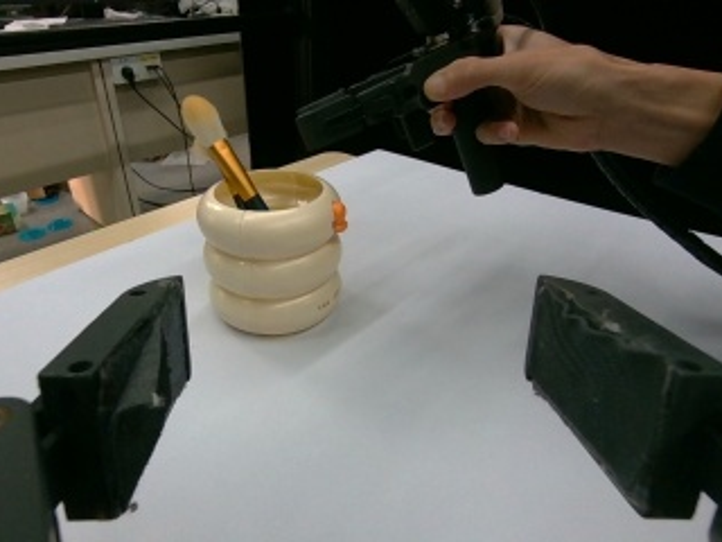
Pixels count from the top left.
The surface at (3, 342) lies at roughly 344 mm from the camera.
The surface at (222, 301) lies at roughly 354 mm from the camera.
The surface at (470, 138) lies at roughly 339 mm from the camera.
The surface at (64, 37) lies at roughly 1000 mm from the camera.
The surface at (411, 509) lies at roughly 249 mm from the camera.
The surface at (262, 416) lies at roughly 295 mm from the camera.
